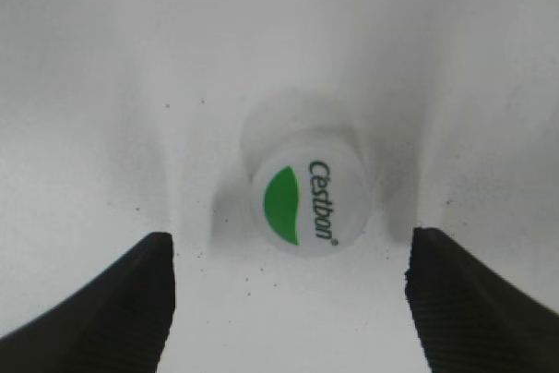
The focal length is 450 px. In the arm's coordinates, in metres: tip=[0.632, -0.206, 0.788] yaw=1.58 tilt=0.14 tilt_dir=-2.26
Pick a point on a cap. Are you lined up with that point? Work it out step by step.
Cap: pixel (308, 207)
Going straight down, the gripper lands at: (293, 262)
Error right in the image ~ 0.004 m
Error up in the image ~ 0.023 m
Image right, in the arm's axes = (cos(yaw), sin(yaw)) = (cos(1.58), sin(1.58)) = (-0.009, 1.000)
Image up, in the arm's axes = (-sin(yaw), cos(yaw)) = (-1.000, -0.009)
Move = error right * image right + error up * image up = 0.004 * (-0.009, 1.000) + 0.023 * (-1.000, -0.009) = (-0.023, 0.004) m
Goal = tip + move = (0.632, -0.206) + (-0.023, 0.004) = (0.609, -0.202) m
Distance to move = sqrt((-0.023)**2 + 0.004**2) = 0.023 m
Lined up (within 0.02 m)? 0.023 >= 0.02, so no
